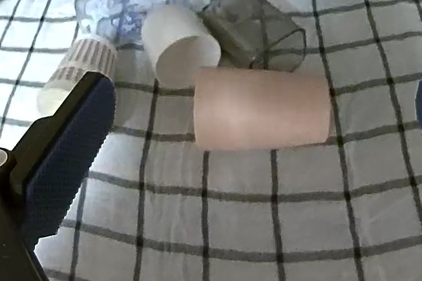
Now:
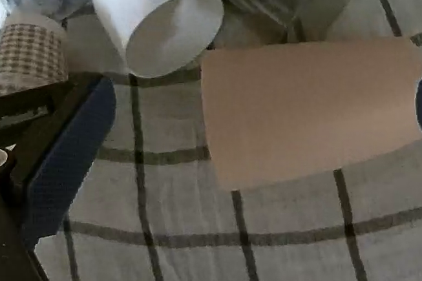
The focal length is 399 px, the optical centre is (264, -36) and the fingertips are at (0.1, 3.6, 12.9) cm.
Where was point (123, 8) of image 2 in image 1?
[156, 38]
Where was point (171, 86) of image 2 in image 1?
[178, 97]
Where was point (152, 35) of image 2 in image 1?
[172, 60]
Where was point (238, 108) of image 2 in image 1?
[215, 101]
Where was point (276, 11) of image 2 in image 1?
[256, 62]
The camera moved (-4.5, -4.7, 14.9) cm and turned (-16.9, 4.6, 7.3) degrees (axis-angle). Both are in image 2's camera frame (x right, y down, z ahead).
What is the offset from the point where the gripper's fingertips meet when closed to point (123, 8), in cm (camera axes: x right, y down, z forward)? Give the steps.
Match in image 1: (156, 38)
Lens distortion: small
Without the rotation = (156, 38) rotated by (16.9, -4.6, -7.3) degrees = (126, -65)
Disparity in y = -65 − 8 = -73 px
Pixels from centre = -65 − (-36) = -29 px
Depth = (focal length × move down − pixels from centre × move ahead) ÷ disparity = (399 × (-4.7) − (-29) × 14.9) ÷ (-73) = (-1875.3 − (-432.1)) ÷ (-73) = -1443.2 ÷ (-73) = 19.8 cm
Right of the camera ≈ -7.4 cm
Down from the camera ≈ 2.3 cm
From the fingertips = (right, down, depth) − fingertips = (-7.4, 2.3, 19.8) − (0.1, 3.6, 12.9) = (-7.5, -1.3, 6.9) cm
If I closed now, would that point be between the fingertips? no
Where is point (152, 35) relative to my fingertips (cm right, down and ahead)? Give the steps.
Match in image 1: (172, 60)
Lens distortion: small
Without the rotation = (172, 60) rotated by (16.9, -4.6, -7.3) degrees = (146, -46)
Disparity in y = -46 − 35 = -81 px
Pixels from centre = -46 − (-36) = -10 px
Depth = (focal length × move down − pixels from centre × move ahead) ÷ disparity = (399 × (-4.7) − (-10) × 14.9) ÷ (-81) = (-1875.3 − (-149)) ÷ (-81) = -1726.3 ÷ (-81) = 21.3 cm
Right of the camera ≈ -6.2 cm
Down from the camera ≈ 4.0 cm
From the fingertips = (right, down, depth) − fingertips = (-6.2, 4.0, 21.3) − (0.1, 3.6, 12.9) = (-6.3, 0.4, 8.4) cm
If I closed now, would that point be between the fingertips? no
